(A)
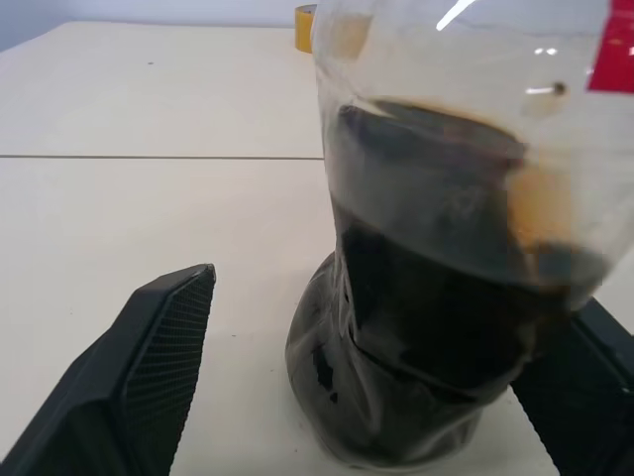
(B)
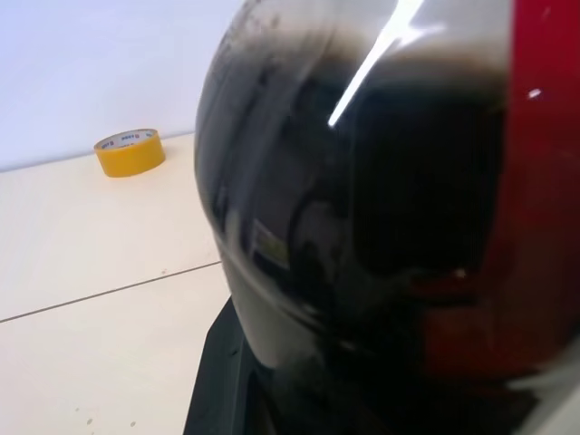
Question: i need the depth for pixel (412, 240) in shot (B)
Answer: 2.5 in

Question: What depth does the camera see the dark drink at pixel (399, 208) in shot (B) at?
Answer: 2.5 in

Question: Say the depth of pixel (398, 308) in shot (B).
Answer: 2.6 in

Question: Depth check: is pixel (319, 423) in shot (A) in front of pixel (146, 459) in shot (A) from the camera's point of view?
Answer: No

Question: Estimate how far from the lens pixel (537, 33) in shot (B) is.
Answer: 2.6 in

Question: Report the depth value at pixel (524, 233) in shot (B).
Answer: 2.4 in

